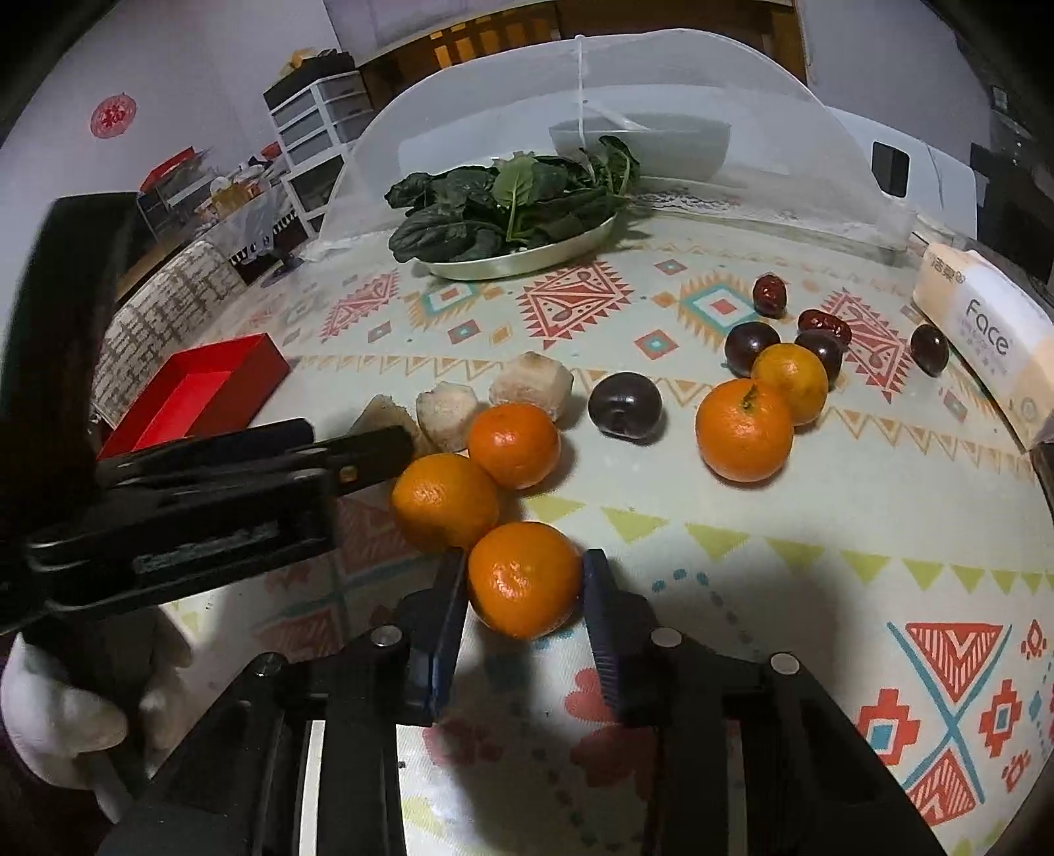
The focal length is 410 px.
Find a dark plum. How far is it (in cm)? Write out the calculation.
Location: (624, 405)
Edge pixels: (590, 396), (661, 415)
Span in pixels = √((661 − 590)² + (415 − 396)²) = 73 px
Real span ≈ 2.8 cm
Depth = focal length × real span / span in pixels = 410 × 2.8 / 73 = 15.7 cm
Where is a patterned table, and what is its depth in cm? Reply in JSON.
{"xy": [758, 573], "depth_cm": 11.3}
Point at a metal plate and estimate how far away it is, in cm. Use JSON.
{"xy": [527, 261], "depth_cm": 24.9}
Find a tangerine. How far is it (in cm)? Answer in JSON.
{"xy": [526, 580], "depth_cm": 10.3}
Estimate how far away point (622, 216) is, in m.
0.305
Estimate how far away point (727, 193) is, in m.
0.256
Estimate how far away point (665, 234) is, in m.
0.268
